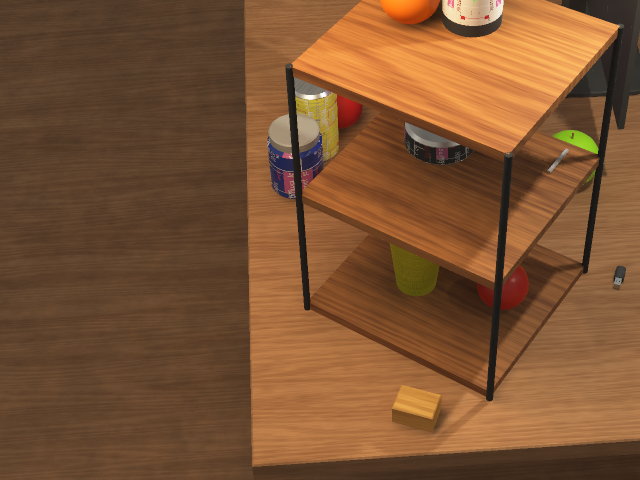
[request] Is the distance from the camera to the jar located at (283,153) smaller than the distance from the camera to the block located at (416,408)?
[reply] No.
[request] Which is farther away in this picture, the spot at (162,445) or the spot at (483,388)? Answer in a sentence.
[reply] Of the spot at (162,445) and the spot at (483,388), the one with the larger depth is the spot at (162,445).
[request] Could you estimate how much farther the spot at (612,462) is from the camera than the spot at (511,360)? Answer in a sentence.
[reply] Along the optical axis, the spot at (612,462) lies beyond the spot at (511,360) by 0.66 m.
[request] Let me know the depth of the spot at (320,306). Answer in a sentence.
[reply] The depth of the spot at (320,306) is 1.64 m.
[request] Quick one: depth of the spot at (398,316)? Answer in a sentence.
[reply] Along the camera's viewing axis, the spot at (398,316) is 1.62 m out.
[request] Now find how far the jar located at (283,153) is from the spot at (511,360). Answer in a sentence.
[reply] The jar located at (283,153) lies at a distance from the spot at (511,360) of about 0.41 m.
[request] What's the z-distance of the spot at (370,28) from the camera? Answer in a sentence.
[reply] The distance between the lens and the spot at (370,28) is 1.42 m.
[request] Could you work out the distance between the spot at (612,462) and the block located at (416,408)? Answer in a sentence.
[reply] The 3D distance between the spot at (612,462) and the block located at (416,408) comes to 0.84 m.
